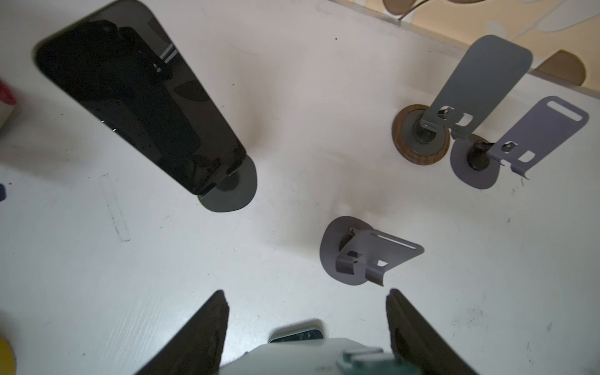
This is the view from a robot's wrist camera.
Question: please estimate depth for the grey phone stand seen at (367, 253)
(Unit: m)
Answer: 0.199

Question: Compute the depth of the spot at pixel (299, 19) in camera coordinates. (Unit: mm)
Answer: 358

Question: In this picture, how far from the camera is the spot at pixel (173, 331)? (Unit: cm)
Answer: 25.2

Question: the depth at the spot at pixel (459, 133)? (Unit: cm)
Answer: 27.4

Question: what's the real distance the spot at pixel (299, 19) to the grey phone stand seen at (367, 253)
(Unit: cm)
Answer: 36.7

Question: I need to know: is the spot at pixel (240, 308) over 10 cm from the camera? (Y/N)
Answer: Y

